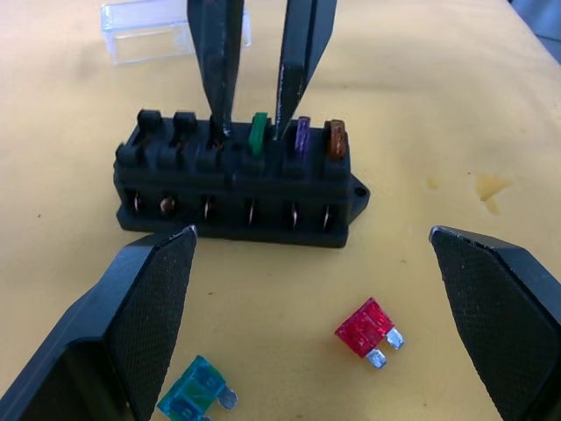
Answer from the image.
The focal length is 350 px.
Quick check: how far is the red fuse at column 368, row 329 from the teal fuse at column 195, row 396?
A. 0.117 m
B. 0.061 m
B.
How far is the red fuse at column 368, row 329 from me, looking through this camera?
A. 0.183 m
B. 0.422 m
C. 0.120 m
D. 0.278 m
C.
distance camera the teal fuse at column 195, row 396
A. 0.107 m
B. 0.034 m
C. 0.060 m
A.
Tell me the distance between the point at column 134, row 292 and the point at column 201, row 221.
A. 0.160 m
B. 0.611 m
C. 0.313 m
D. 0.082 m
D.
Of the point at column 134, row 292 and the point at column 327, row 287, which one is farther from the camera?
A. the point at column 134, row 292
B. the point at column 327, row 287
B.
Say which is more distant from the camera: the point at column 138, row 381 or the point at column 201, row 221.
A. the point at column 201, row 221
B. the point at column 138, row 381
A.
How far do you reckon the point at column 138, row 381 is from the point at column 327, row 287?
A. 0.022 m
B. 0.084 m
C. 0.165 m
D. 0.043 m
B.
